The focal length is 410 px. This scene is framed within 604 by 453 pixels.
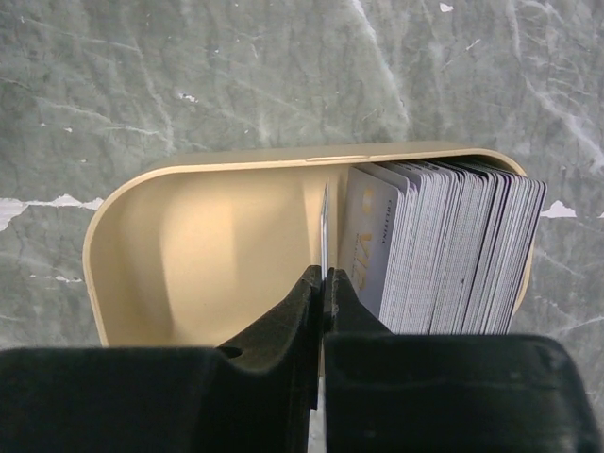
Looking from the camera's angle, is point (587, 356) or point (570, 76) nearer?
point (570, 76)

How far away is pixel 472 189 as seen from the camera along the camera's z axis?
0.152m

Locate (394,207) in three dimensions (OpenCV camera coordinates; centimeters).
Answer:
(3.5, -0.7, 15.1)

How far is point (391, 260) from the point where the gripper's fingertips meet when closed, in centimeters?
2.7

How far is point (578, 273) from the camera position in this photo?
0.819 ft

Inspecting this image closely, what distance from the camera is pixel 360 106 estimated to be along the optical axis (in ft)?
0.639

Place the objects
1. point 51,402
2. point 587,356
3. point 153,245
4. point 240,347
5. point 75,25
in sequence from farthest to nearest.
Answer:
point 587,356 > point 153,245 > point 75,25 > point 240,347 > point 51,402

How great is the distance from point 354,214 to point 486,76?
0.328 feet

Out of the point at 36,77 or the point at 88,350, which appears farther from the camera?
the point at 36,77

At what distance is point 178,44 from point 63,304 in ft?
0.425

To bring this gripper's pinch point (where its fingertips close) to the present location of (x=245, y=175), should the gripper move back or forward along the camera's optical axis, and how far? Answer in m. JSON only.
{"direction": "forward", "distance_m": 0.042}

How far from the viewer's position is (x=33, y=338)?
20.5 cm

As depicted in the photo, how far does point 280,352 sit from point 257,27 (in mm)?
152

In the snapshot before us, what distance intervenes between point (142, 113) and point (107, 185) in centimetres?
3.5

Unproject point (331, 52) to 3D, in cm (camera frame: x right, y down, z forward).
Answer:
(1.4, -7.9, 18.5)

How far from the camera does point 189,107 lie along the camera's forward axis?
0.183m

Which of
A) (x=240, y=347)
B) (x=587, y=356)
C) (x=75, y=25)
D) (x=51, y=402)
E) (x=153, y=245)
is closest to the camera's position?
(x=51, y=402)

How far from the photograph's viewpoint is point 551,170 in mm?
223

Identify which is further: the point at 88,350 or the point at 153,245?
the point at 153,245

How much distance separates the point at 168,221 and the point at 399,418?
17.7 centimetres

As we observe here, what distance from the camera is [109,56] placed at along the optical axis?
0.568 feet

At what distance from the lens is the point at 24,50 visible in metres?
0.169

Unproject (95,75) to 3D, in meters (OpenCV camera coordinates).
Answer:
(-0.083, -0.061, 0.174)

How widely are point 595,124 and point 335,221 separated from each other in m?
0.163

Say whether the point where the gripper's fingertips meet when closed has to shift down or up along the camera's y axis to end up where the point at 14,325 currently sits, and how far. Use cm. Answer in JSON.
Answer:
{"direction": "down", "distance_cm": 2.7}

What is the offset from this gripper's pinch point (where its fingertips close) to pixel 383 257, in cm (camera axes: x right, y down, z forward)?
(2.3, -0.6, 1.1)

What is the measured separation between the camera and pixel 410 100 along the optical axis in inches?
7.78
